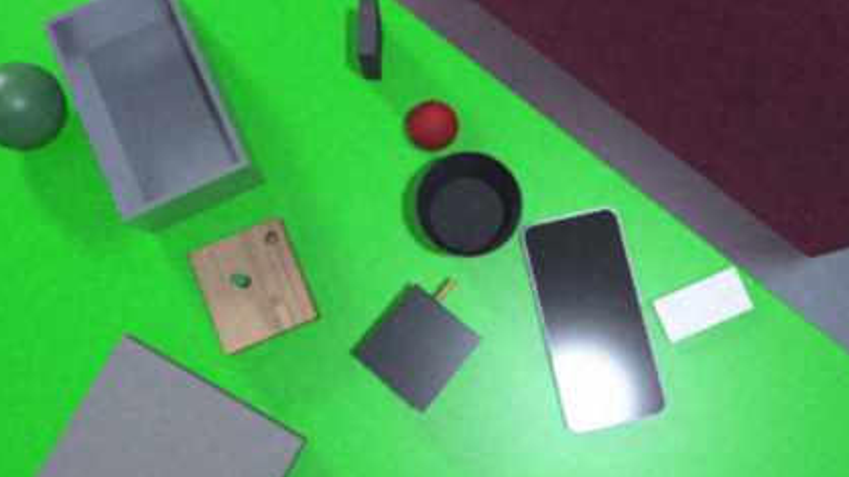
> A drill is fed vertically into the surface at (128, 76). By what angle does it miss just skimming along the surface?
90 deg
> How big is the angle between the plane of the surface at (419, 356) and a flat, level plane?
0 deg
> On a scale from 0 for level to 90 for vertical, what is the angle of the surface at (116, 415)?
0 deg
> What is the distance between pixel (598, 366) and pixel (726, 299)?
110 mm
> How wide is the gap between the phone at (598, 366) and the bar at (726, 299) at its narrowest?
8 mm
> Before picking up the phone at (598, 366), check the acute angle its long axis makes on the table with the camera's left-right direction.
78 deg
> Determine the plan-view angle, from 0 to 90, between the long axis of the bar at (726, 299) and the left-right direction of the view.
23 deg
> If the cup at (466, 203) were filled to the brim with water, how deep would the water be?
51 mm
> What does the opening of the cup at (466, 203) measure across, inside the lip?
75 mm
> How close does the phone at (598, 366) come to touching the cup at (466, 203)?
14 mm
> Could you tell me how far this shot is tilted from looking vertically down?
7 deg
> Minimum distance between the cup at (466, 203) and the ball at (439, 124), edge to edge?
18 mm
